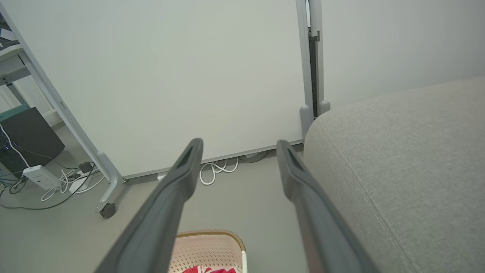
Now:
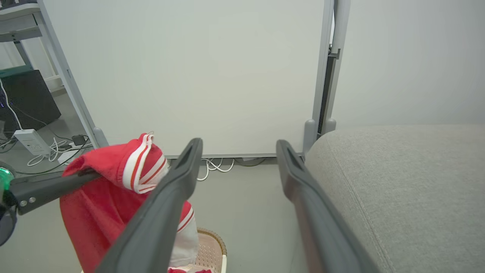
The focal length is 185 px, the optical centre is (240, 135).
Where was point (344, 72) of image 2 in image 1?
[327, 52]
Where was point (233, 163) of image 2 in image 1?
[237, 162]
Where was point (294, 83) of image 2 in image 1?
[280, 72]
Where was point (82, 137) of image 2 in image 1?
[88, 164]
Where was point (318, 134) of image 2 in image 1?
[314, 118]
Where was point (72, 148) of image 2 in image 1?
[81, 176]
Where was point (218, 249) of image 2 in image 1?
[237, 247]
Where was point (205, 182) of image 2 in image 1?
[213, 185]
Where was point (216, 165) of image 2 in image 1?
[222, 167]
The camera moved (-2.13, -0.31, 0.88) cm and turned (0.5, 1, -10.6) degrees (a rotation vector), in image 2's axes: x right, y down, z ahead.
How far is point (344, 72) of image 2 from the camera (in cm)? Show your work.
Match in image 1: (327, 52)
Lens distortion: small
Corrected for the turn = (327, 52) rotated by (-0.5, -1, 10.6) degrees = (336, 72)
Disparity in x = 336 − 344 = -8 px, too small to triangulate
Depth ≈ 64.3 cm
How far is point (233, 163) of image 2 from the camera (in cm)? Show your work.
Match in image 1: (237, 162)
Lens distortion: small
Corrected for the turn = (237, 162) rotated by (-0.5, -1, 10.6) degrees = (229, 162)
Disparity in x = 229 − 233 = -4 px, too small to triangulate
Depth ≈ 90.9 cm
